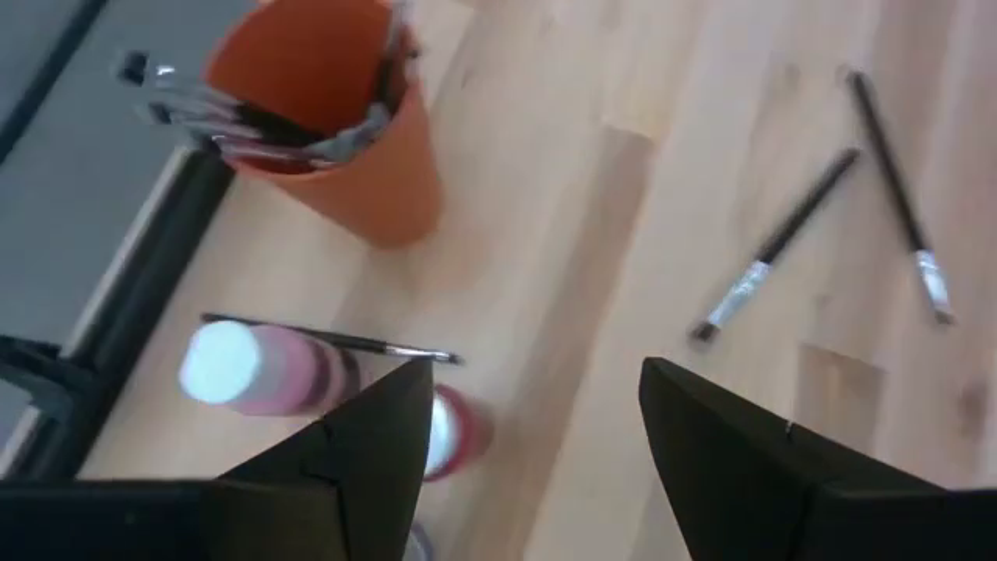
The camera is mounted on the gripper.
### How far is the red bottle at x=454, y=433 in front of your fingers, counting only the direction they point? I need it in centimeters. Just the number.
3.7

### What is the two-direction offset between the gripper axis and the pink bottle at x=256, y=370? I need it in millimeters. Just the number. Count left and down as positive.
+88, +25

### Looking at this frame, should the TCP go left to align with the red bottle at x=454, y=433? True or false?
True.

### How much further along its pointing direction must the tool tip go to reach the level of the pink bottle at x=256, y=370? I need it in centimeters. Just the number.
4.4

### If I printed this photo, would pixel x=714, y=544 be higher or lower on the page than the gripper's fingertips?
Lower.

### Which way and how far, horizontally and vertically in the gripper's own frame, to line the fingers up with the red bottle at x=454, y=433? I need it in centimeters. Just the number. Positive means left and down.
+2.5, +4.3

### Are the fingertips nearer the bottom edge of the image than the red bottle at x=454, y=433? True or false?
False.

